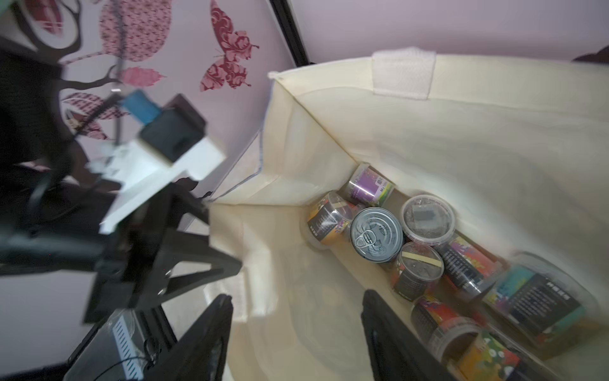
What's the range from the camera to the spot at pixel 542,48, in inches? Digits only.
Answer:
12.2
Of the two, the seed jars at 428,218 and the canvas bag at 462,157, which one is farther back?
Answer:
seed jars
At what distance from the camera does the spot at pixel 49,158 appear, in inches? Digits only.
Answer:
5.7
